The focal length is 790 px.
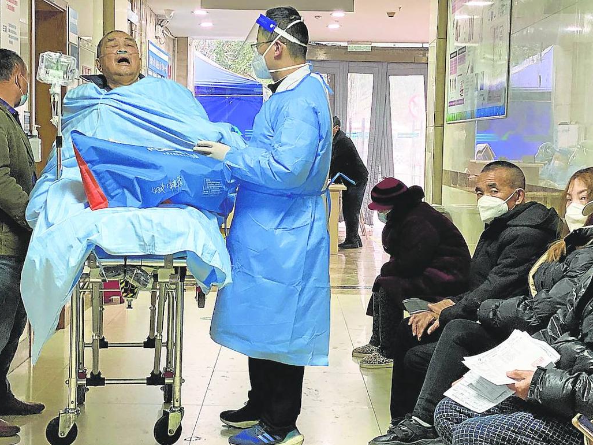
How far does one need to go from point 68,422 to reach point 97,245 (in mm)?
683

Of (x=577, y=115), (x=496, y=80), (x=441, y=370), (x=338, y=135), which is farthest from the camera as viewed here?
(x=338, y=135)

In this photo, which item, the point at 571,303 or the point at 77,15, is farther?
the point at 77,15

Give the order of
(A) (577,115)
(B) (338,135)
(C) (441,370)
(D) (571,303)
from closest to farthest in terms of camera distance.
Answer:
(D) (571,303), (C) (441,370), (A) (577,115), (B) (338,135)

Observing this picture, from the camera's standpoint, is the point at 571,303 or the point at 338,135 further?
the point at 338,135

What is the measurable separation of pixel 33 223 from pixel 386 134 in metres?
9.91

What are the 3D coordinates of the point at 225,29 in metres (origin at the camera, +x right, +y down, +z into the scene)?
(-0.99, -2.69, 10.99)

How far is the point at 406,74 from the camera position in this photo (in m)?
12.4

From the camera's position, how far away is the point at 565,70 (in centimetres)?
364

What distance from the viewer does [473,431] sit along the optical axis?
2.15 metres

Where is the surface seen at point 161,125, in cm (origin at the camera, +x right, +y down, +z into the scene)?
(-49, -35, 283)

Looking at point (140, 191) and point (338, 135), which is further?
point (338, 135)

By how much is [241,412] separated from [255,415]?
2.3 inches

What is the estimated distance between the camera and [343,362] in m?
4.36

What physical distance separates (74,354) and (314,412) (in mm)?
1186

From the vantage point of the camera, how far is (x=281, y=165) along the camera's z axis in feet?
8.93

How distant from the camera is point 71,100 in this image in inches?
116

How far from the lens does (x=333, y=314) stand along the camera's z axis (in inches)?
224

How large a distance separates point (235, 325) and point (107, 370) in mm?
1429

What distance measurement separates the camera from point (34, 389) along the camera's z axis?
3.67 m

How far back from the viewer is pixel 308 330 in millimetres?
2897

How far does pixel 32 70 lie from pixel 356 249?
18.6ft

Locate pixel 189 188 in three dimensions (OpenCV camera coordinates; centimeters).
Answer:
(-37, -12, 273)
